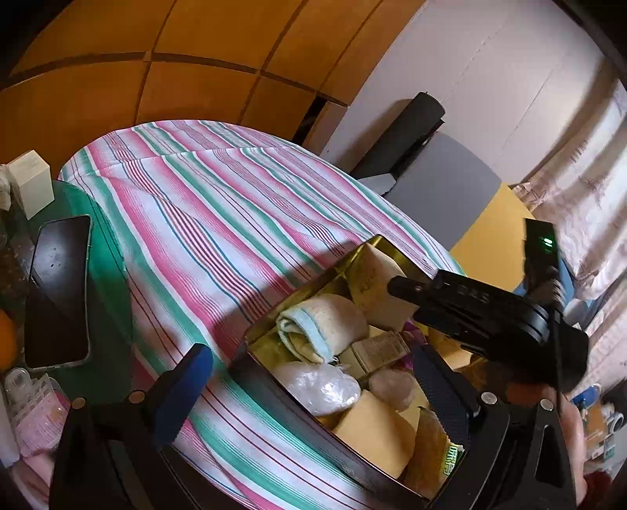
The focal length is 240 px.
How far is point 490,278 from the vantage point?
0.872 meters

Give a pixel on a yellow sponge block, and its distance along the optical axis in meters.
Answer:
(372, 432), 0.140 meters

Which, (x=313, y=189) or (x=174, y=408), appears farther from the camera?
(x=313, y=189)

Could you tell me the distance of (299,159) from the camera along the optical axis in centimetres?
53.2

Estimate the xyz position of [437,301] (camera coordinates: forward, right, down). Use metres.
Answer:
(0.142, 0.083, 0.018)

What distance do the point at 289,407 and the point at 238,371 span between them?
46 millimetres

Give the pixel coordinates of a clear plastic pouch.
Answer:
(321, 388)

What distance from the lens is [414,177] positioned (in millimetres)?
928

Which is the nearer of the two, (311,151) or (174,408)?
(174,408)

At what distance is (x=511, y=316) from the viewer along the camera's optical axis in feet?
0.332

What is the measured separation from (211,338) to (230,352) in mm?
20

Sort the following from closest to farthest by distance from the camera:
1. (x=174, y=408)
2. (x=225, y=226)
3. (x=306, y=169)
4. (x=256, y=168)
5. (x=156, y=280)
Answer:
(x=174, y=408)
(x=156, y=280)
(x=225, y=226)
(x=256, y=168)
(x=306, y=169)

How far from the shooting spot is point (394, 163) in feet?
3.310

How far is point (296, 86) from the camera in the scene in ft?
2.342

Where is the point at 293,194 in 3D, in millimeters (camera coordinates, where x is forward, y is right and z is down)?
(409, -31, -141)

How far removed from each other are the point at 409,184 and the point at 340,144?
1.865ft

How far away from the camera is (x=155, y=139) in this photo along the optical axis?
1.096ft

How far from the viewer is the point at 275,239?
0.990ft

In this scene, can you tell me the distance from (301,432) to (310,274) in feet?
0.618
